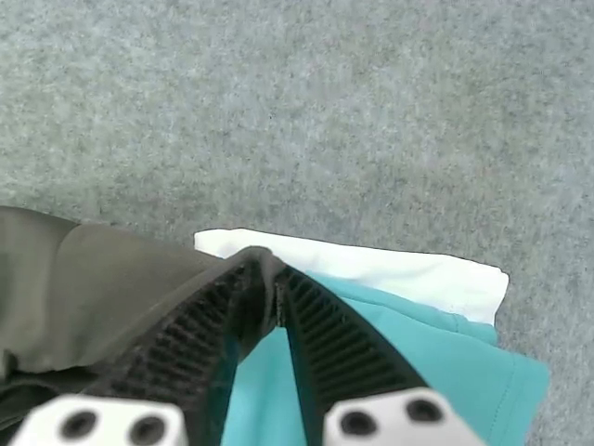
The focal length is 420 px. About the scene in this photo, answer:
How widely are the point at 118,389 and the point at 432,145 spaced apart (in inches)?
9.34

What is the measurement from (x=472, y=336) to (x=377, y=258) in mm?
63

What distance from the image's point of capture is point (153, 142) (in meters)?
0.236

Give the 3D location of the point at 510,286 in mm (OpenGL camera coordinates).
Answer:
(141, -44, -273)

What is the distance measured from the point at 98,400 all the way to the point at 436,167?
23.9 cm

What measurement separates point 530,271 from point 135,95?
26.7cm

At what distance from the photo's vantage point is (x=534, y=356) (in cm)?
27.3

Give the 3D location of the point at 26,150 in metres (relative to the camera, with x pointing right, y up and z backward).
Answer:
(-0.140, 0.036, -0.224)

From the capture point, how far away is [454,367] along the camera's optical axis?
210 millimetres

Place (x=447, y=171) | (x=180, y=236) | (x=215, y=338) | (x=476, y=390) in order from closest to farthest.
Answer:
1. (x=215, y=338)
2. (x=476, y=390)
3. (x=180, y=236)
4. (x=447, y=171)

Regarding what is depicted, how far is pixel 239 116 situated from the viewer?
0.811ft

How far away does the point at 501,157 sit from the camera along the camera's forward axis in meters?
0.278

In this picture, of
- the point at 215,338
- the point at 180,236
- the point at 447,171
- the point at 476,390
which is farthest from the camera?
the point at 447,171

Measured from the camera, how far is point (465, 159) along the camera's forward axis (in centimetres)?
27.3

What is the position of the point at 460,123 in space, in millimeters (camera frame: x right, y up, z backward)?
(109, 61, -274)

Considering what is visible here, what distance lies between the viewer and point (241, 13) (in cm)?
25.2

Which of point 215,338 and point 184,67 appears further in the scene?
point 184,67

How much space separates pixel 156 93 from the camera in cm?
23.9

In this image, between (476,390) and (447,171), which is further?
(447,171)

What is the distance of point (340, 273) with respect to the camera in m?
0.234

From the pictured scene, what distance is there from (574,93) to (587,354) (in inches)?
6.99

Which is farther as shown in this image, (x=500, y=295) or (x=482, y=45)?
(x=482, y=45)
